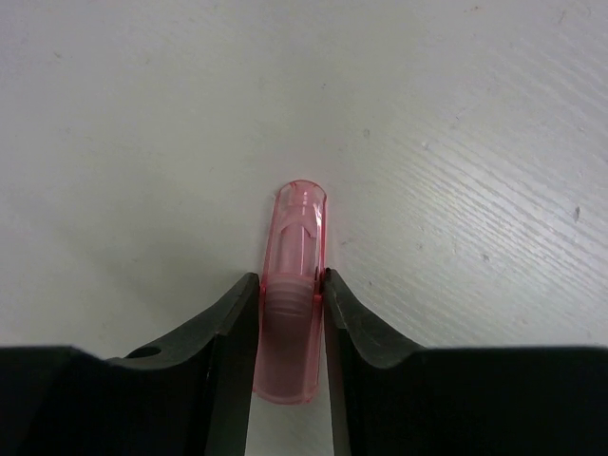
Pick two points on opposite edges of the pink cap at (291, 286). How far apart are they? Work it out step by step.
True size ≈ 8.7 cm
Endpoints: (284, 404), (299, 180)
Size in pixels = √((299 − 284)² + (404 − 180)²) = 225 px
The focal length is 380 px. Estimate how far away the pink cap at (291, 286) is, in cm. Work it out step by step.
Depth = focal length × true size ÷ size in pixels = 380 × 8.7 ÷ 225 = 14.7 cm
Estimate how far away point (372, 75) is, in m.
0.151
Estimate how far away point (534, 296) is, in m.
0.145
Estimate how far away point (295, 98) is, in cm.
15.3
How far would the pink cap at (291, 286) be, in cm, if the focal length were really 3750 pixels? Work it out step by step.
Depth = focal length × true size ÷ size in pixels = 3750 × 8.7 ÷ 225 = 145.0 cm
